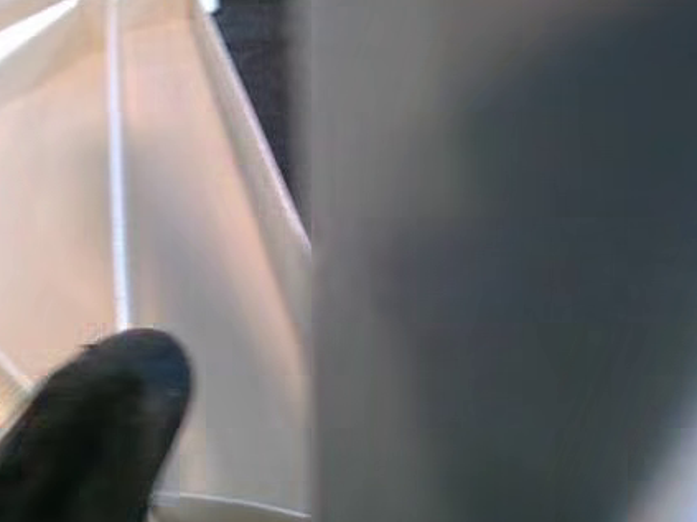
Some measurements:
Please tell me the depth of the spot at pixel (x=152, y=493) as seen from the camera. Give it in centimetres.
Roughly 7.6 cm from the viewpoint.

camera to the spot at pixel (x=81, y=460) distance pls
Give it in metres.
The spot at pixel (x=81, y=460) sits about 0.065 m away.

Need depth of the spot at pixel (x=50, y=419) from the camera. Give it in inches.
I'd estimate 2.7 in.

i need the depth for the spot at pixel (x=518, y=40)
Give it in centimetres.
It's 5.9 cm away.

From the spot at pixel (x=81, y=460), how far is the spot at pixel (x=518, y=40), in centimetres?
Looks like 5.7 cm.

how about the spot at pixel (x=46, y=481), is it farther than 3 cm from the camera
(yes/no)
yes

